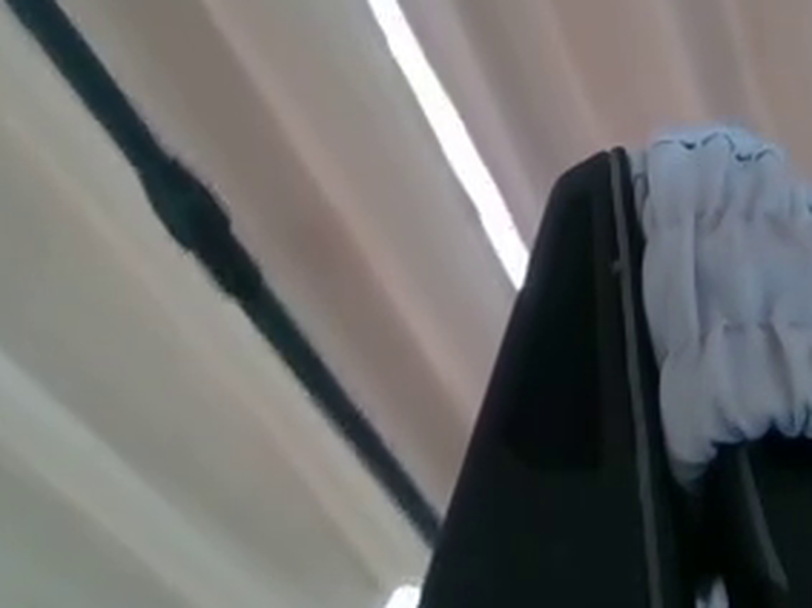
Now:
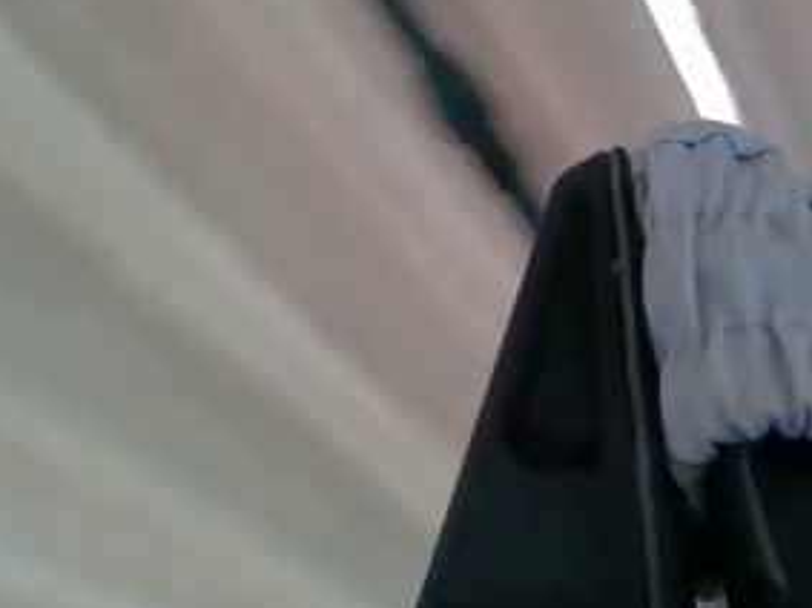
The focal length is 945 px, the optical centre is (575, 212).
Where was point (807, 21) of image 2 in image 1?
[584, 134]
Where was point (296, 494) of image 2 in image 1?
[56, 582]
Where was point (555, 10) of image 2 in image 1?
[332, 110]
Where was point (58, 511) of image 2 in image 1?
out of view
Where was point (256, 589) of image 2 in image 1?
out of view
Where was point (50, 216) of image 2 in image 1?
out of view
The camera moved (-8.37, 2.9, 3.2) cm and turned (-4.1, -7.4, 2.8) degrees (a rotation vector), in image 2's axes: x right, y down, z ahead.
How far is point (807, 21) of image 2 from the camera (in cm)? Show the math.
In image 1: (584, 134)
Lens distortion: small
With the camera's turn undone = (584, 134) rotated by (4.1, 7.4, -2.8) degrees = (702, 61)
Parallax in x = 702 − 807 = -105 px
Pixels from centre = 702 − 575 = 127 px
Depth = (focal length × move right − pixels from centre × move ahead) / parallax = (945 × (-8.37) − 127 × 3.2) / (-105) = (-7909.65 − 406.4) / (-105) = -8316.05 / (-105) = 79.2 cm
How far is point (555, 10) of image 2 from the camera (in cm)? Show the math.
In image 1: (332, 110)
Lens distortion: small
With the camera's turn undone = (332, 110) rotated by (4.1, 7.4, -2.8) degrees = (451, 53)
Parallax in x = 451 − 555 = -104 px
Pixels from centre = 451 − 575 = -124 px
Depth = (focal length × move right − pixels from centre × move ahead) / parallax = (945 × (-8.37) − (-124) × 3.2) / (-104) = (-7909.65 − (-396.8)) / (-104) = -7512.85 / (-104) = 72.2 cm
